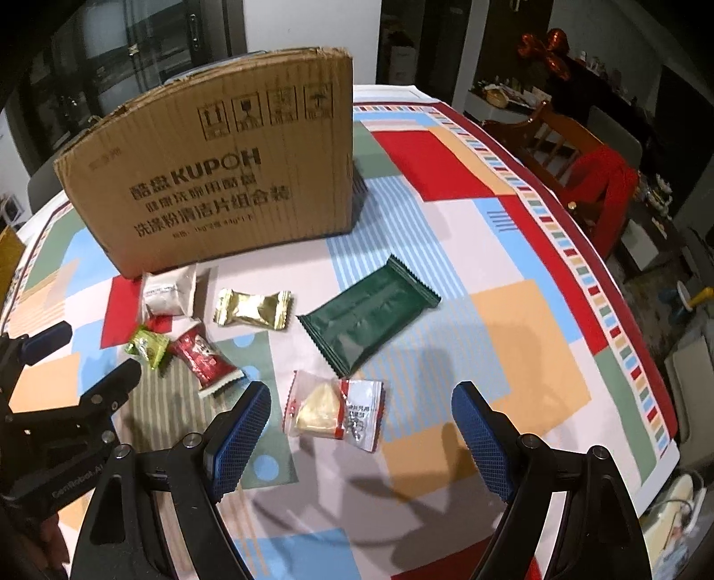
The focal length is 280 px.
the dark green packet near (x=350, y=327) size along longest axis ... 8.9 centimeters
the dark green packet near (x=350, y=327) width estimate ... 4.7 centimeters
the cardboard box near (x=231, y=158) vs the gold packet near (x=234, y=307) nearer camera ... the cardboard box
